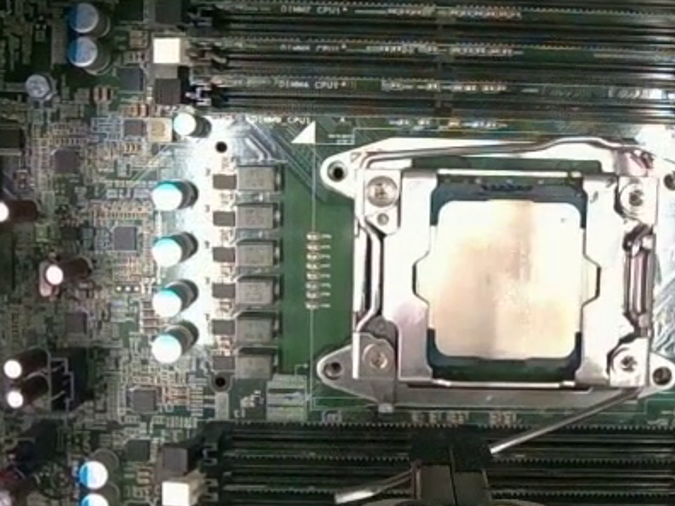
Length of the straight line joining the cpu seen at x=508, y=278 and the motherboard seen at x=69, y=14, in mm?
around 142 mm

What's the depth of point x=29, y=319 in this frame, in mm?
around 203 mm

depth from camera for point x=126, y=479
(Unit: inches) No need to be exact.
around 8 in

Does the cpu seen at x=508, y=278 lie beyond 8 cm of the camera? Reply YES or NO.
YES

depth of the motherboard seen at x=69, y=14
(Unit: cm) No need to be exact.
around 19 cm

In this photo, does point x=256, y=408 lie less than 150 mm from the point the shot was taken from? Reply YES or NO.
NO

